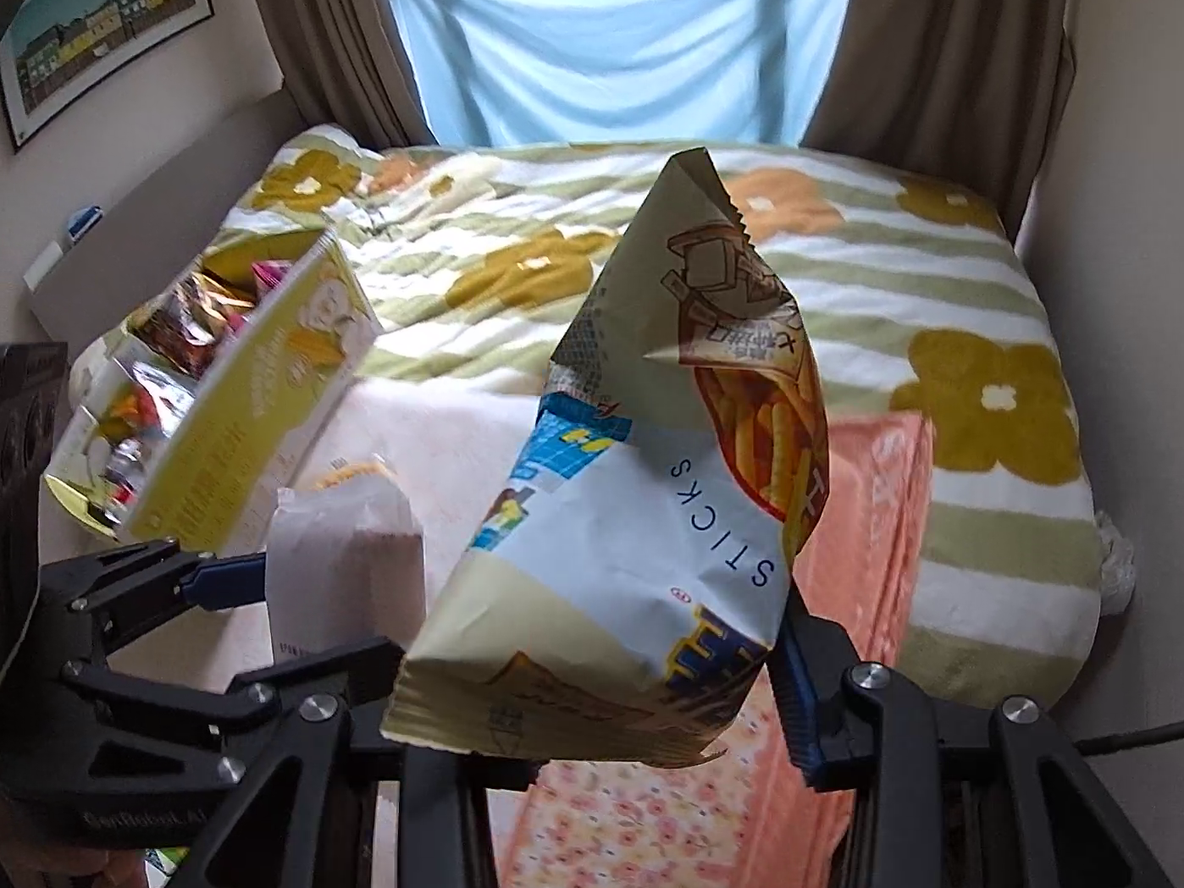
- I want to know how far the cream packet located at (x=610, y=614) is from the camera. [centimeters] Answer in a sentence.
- In camera coordinates, the cream packet located at (x=610, y=614) has a depth of 7.1 cm.
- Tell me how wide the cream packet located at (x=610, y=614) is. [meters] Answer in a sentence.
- A gripper closing on the cream packet located at (x=610, y=614) needs an opening of about 0.052 m.
